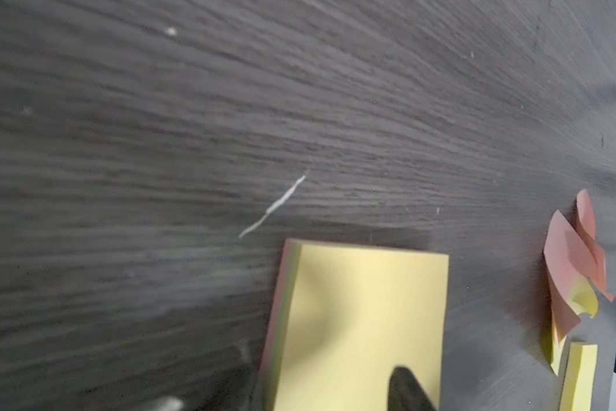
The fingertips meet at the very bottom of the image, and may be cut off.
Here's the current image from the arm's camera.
is it lined up with the top page near [350, 320] within 1 inch or not

yes

